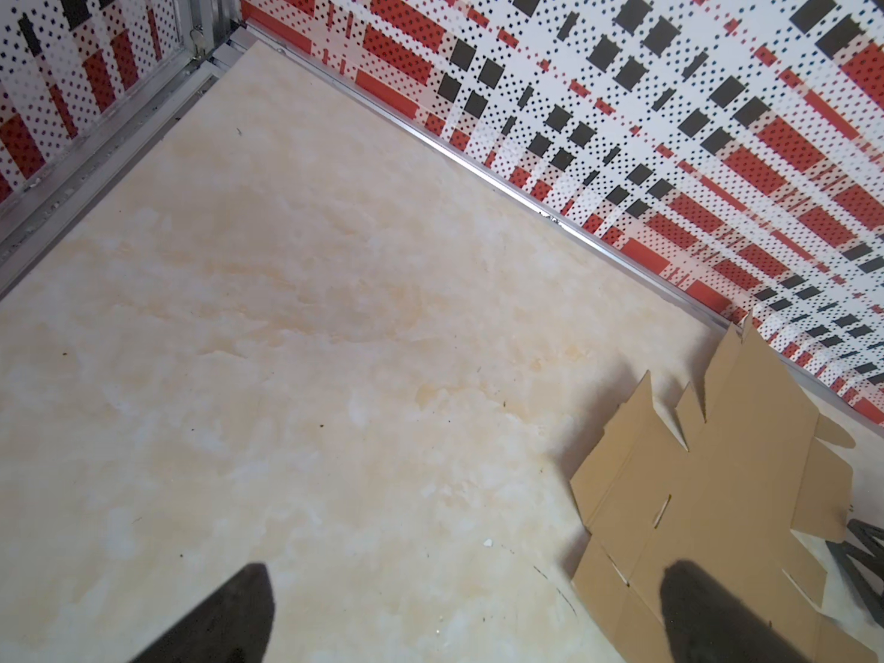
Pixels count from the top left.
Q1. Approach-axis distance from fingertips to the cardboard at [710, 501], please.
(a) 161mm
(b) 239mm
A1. (b)

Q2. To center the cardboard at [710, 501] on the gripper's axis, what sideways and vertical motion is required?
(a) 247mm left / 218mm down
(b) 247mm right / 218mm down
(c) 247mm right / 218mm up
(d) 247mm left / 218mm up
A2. (b)

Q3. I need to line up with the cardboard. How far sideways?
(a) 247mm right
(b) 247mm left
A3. (a)

